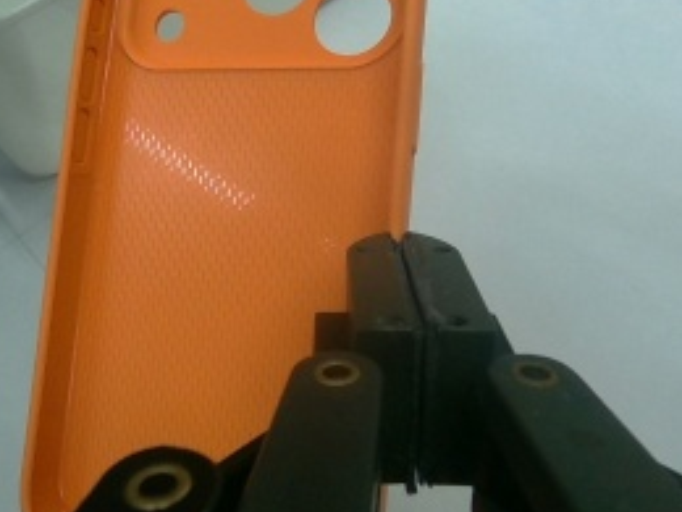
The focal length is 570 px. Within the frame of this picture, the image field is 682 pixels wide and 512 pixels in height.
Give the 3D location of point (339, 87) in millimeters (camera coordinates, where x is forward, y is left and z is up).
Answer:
(107, 0, 32)

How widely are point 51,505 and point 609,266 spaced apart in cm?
22.9

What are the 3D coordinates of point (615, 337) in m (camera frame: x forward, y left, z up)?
(0.232, -0.112, -0.033)

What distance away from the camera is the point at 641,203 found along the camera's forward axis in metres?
0.267

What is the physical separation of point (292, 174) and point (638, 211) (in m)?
0.217

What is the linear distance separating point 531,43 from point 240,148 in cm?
28.9

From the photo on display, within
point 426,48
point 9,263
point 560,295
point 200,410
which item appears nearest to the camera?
point 200,410

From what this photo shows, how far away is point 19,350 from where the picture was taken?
0.265m

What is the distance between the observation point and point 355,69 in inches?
4.24

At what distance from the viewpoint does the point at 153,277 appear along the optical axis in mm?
109

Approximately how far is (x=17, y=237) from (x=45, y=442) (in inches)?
9.37

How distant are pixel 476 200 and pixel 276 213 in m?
0.192

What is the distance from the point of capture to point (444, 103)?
322 mm

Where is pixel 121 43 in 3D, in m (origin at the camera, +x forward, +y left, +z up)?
(0.117, 0.045, 0.044)

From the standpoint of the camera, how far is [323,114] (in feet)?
0.351

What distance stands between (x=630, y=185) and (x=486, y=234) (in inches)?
2.99

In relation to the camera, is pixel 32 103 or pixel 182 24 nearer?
pixel 182 24

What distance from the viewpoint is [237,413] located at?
10.3 centimetres

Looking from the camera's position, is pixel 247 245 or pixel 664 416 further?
pixel 664 416

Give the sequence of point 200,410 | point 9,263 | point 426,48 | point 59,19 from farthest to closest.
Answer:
point 426,48
point 9,263
point 59,19
point 200,410

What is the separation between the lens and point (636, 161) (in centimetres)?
28.1

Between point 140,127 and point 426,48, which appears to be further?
point 426,48

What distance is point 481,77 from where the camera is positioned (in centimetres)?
33.0
